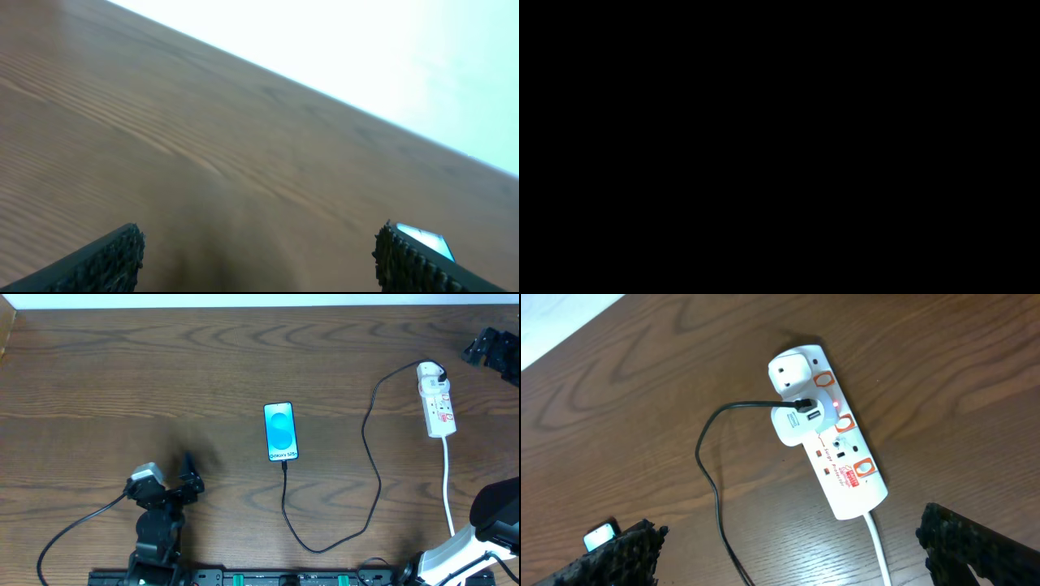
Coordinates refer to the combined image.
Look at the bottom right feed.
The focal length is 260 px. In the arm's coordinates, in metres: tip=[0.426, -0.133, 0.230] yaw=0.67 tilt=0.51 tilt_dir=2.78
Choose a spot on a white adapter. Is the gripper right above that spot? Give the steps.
White adapter: pixel (795, 426)
Where the gripper would land: (830, 469)
Error right in the image ≈ -0.033 m
Error up in the image ≈ 0.048 m
Image right, in the arm's axes = (cos(yaw), sin(yaw)) = (cos(0.67), sin(0.67)) = (0.784, 0.621)
Image up, in the arm's axes = (-sin(yaw), cos(yaw)) = (-0.621, 0.784)
Move = error right × image right + error up × image up = -0.033 × (0.784, 0.621) + 0.048 × (-0.621, 0.784) = (-0.056, 0.017) m
Goal = tip + move = (0.426, -0.133) + (-0.056, 0.017) = (0.370, -0.116) m
Distance to move = √((-0.056)² + 0.017²) = 0.059 m
Lined up (within 0.02 m)? 0.059 ≥ 0.02, so no
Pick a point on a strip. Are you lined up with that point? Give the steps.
Strip: pixel (846, 469)
Where the gripper would land: (830, 469)
Error right in the image ≈ 0.018 m
Error up in the image ≈ 0.001 m
Image right, in the arm's axes = (cos(yaw), sin(yaw)) = (cos(0.67), sin(0.67)) = (0.784, 0.621)
Image up, in the arm's axes = (-sin(yaw), cos(yaw)) = (-0.621, 0.784)
Move = error right × image right + error up × image up = 0.018 × (0.784, 0.621) + 0.001 × (-0.621, 0.784) = (0.013, 0.012) m
Goal = tip + move = (0.426, -0.133) + (0.013, 0.012) = (0.439, -0.121) m
Distance to move = √(0.013² + 0.012²) = 0.018 m
Lined up (within 0.02 m)? 0.018 < 0.02, so yes
